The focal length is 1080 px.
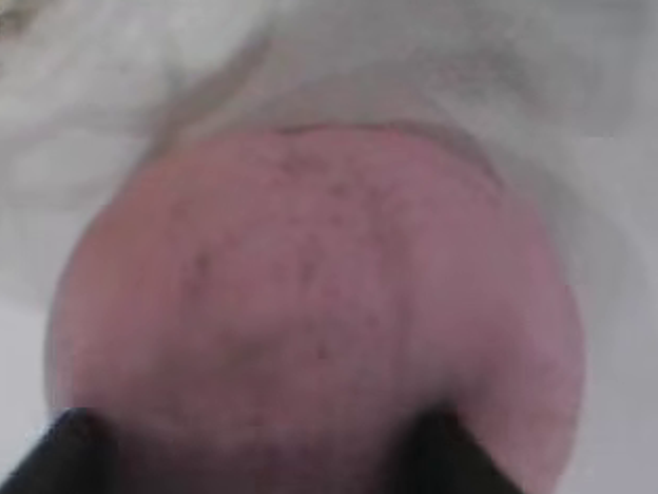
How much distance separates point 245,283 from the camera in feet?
0.354

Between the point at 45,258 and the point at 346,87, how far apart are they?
2.02 inches

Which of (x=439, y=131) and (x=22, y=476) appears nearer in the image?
(x=22, y=476)

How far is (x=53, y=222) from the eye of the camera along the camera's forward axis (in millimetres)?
151

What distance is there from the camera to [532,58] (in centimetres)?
13.4

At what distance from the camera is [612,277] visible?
14.6 cm

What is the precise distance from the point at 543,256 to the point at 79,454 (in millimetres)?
59

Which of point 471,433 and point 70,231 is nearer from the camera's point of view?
point 471,433

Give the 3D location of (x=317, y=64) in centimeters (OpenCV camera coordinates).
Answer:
(-0.1, -2.3, 13.7)

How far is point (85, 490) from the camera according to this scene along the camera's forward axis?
10.5cm

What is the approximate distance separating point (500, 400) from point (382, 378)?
0.051 feet

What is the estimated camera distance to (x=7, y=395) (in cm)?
16.7

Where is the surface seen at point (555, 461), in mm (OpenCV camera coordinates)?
(26, 25, 128)

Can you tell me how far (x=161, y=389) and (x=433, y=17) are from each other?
0.057 m

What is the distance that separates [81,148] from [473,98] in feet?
0.174

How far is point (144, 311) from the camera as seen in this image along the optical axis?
0.111 m

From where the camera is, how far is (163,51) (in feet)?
0.453

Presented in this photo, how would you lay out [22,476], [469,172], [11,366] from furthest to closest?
[11,366]
[469,172]
[22,476]

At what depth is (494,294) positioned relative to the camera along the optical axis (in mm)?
118

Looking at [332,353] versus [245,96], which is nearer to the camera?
[332,353]

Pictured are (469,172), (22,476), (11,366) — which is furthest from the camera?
(11,366)

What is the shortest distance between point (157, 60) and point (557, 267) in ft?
0.187

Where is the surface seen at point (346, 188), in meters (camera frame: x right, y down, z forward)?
(0.002, -0.006, 0.114)
